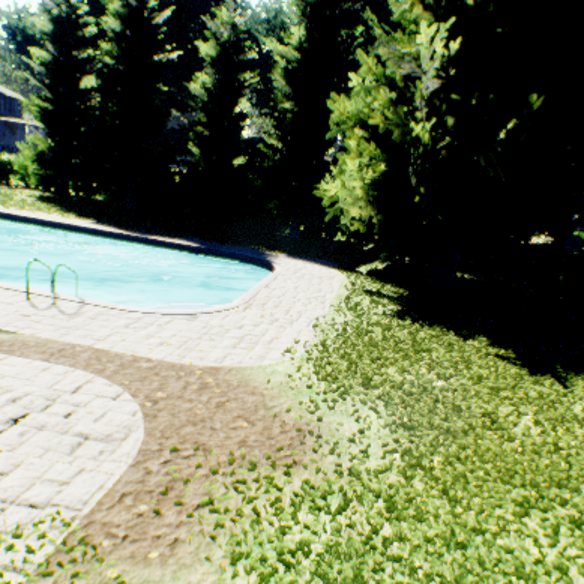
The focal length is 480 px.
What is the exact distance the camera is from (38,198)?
2987 centimetres

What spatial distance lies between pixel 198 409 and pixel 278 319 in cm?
554

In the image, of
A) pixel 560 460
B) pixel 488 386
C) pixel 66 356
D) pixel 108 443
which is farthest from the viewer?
pixel 488 386

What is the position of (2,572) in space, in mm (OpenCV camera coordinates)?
(-2603, 2563, 4449)

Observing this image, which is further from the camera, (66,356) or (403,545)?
(66,356)

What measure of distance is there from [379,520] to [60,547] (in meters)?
3.44

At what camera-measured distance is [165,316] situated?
12.2m

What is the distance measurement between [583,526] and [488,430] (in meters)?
2.52

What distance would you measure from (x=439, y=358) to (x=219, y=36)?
958 inches

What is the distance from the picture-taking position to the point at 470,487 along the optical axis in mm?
6452

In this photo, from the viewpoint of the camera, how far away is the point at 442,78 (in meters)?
15.0

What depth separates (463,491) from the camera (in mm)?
6331

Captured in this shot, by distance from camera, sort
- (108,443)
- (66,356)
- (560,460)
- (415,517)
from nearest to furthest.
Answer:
1. (415,517)
2. (108,443)
3. (560,460)
4. (66,356)

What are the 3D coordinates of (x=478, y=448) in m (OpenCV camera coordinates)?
(3.09, 2.60, 7.57)

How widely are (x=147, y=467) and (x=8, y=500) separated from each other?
1.50 m

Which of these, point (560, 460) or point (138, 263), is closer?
point (560, 460)

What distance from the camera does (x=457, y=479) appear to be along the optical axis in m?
6.61

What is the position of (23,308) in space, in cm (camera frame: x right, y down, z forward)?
(-603, 43, 1143)

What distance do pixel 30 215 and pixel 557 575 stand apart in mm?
25133

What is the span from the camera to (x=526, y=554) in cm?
535

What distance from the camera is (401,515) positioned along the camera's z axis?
5702 millimetres

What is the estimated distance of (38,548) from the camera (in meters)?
4.82

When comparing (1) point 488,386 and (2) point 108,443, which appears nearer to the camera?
(2) point 108,443
